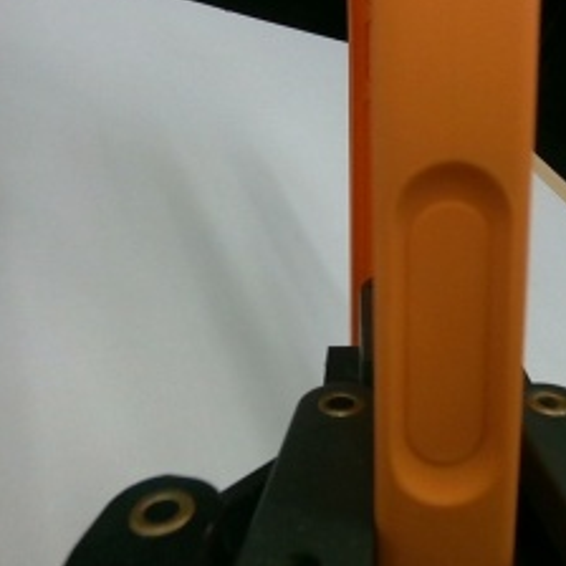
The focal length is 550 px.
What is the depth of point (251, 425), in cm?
20.0
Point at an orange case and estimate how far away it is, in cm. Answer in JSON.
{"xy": [448, 79], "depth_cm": 4.3}
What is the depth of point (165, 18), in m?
0.45
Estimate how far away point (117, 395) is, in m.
0.19
